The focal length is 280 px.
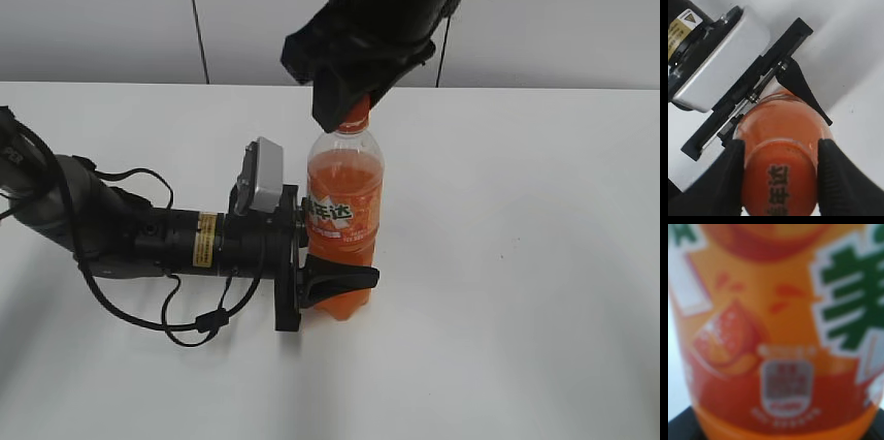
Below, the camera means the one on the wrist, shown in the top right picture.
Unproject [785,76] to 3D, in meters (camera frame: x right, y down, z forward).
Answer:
(0.009, -0.029, 0.252)

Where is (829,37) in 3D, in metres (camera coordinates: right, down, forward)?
(0.064, -0.084, 0.330)

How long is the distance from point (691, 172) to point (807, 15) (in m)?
0.243

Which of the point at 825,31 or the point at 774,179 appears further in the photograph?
the point at 825,31

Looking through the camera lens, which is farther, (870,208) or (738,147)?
(738,147)

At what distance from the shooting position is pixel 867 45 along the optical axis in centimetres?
32.8

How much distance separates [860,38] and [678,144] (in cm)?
25.8

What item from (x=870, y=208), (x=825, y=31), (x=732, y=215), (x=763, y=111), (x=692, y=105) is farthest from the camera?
(x=825, y=31)

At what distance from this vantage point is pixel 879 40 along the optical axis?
32.6 centimetres

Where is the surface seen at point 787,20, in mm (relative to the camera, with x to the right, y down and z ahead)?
(14, -105, 332)

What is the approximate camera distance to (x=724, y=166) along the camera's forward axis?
0.310 feet

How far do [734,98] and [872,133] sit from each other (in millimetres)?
189

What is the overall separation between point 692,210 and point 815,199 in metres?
0.053

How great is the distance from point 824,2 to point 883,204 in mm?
297

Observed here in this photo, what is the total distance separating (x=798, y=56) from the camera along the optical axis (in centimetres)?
33.6

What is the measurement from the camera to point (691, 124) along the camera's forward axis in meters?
0.354

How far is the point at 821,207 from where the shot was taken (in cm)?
11.3

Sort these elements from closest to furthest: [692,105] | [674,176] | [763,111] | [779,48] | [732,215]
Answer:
1. [732,215]
2. [763,111]
3. [692,105]
4. [779,48]
5. [674,176]

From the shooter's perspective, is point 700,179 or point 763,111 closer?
point 700,179

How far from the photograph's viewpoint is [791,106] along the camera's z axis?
0.158 meters

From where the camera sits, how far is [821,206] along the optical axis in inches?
4.48

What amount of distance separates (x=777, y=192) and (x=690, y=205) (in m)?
0.038

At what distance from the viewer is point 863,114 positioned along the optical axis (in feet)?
1.105
